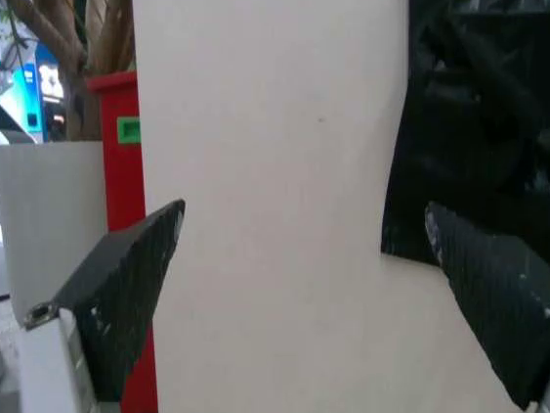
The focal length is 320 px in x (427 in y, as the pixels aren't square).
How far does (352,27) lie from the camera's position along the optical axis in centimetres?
42.9

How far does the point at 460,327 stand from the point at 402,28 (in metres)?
0.32

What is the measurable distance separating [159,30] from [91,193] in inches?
14.83

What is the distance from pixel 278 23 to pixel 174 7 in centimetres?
15.2

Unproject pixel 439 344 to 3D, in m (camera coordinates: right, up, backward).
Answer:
(0.236, -0.149, -0.450)

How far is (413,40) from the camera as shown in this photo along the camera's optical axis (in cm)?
40.8

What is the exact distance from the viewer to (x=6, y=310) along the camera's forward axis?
121.4cm

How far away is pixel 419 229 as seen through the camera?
16.73 inches

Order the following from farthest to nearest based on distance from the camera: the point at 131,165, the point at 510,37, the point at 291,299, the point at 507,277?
the point at 131,165 → the point at 291,299 → the point at 510,37 → the point at 507,277

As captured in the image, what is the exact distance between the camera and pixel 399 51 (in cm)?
42.4

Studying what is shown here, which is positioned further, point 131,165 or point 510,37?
point 131,165

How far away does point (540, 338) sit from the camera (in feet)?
0.24

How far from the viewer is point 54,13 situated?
2.761 ft

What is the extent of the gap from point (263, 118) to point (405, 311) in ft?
0.96

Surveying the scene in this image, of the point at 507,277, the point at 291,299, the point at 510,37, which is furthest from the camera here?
the point at 291,299

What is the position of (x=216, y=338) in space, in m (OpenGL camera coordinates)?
(-0.091, -0.154, -0.493)

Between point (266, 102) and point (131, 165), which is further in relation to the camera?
point (131, 165)

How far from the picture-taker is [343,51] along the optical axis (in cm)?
43.4

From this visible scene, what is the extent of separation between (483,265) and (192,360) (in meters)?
0.48

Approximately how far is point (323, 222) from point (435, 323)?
0.630 feet

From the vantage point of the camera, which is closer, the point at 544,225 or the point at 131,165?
the point at 544,225

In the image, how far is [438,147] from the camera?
0.40 m

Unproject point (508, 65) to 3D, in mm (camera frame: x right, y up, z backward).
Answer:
(270, 122, -362)
